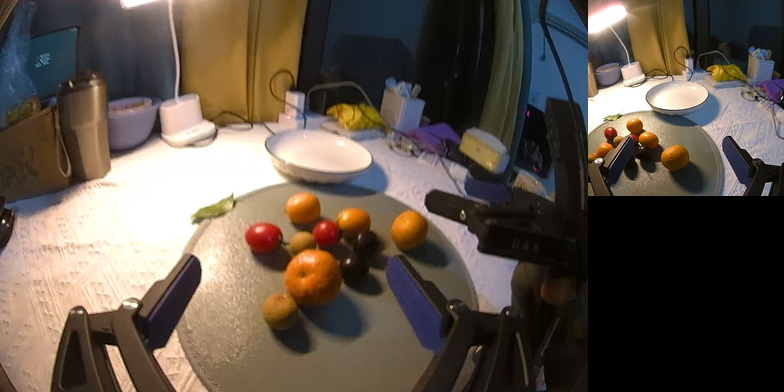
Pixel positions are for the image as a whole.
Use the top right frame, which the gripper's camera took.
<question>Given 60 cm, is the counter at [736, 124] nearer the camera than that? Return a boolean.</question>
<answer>True</answer>
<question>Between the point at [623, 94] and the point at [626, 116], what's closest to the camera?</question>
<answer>The point at [626, 116] is nearer the lens.</answer>
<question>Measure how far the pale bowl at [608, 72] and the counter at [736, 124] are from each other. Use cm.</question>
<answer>The distance is about 49.6 cm.</answer>
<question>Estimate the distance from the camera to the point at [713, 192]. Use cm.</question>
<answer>12.7 cm or so.</answer>
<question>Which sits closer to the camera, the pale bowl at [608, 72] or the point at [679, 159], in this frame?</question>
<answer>The point at [679, 159], by the look of it.</answer>
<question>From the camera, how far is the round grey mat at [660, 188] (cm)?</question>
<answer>Roughly 13.2 cm.</answer>
